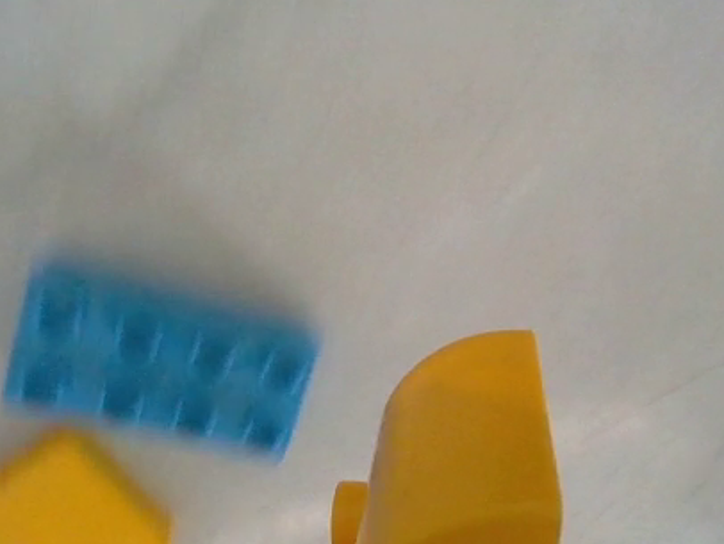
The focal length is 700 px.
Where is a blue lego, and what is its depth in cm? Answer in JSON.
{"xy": [109, 350], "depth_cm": 15.0}
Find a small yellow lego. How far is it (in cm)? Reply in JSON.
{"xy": [61, 514], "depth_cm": 16.3}
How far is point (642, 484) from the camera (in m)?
0.226
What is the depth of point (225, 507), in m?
0.190
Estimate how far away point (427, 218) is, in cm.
18.2
